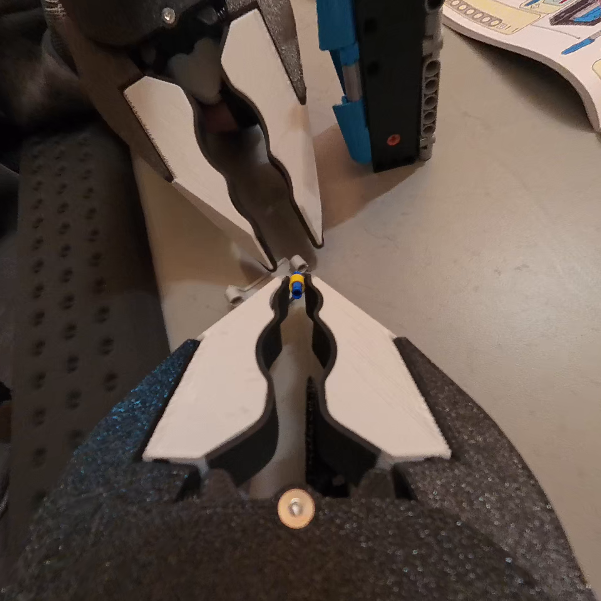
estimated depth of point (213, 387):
7.8 cm
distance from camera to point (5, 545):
19.4 cm
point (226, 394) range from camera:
7.6 cm
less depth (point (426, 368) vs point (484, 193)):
point (426, 368)
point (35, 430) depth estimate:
16.6 cm
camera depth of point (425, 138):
17.2 cm
